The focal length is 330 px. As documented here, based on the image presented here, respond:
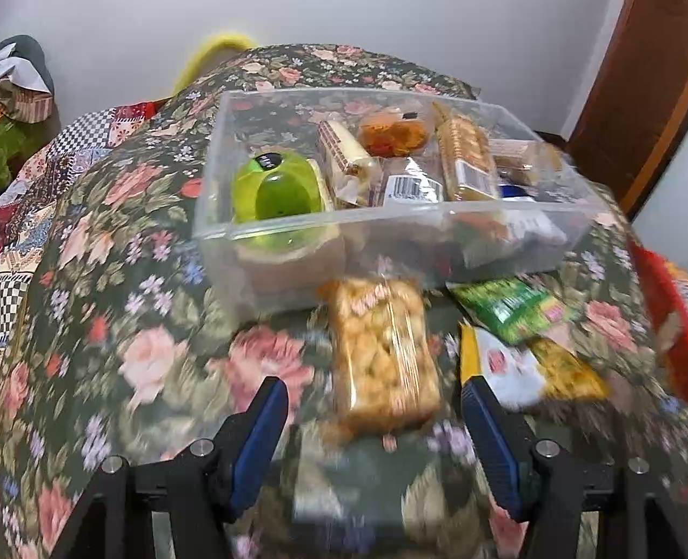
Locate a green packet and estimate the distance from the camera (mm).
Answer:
(511, 307), 172 mm

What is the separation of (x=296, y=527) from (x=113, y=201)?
28.4cm

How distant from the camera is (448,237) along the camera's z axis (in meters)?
0.167

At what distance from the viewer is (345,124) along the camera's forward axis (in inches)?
9.82

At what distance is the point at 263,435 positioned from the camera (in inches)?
3.52

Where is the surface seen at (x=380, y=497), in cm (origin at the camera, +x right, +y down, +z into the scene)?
(1.4, 9.8, 12.6)

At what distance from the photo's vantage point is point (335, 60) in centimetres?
58.6

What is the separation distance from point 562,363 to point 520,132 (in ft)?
0.679

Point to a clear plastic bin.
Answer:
(375,218)

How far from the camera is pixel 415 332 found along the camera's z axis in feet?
0.504

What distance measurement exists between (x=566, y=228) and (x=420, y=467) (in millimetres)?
179

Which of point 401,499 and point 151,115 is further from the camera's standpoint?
point 151,115

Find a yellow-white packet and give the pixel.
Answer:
[527,375]

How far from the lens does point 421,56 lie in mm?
1351

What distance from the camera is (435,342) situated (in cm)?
18.6

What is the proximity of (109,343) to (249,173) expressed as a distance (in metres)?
0.132

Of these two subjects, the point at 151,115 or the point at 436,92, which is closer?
the point at 436,92

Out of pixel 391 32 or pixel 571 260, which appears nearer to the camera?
pixel 571 260

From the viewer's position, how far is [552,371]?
0.491 ft

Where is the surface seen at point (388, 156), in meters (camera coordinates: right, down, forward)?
(0.030, -0.087, 0.221)
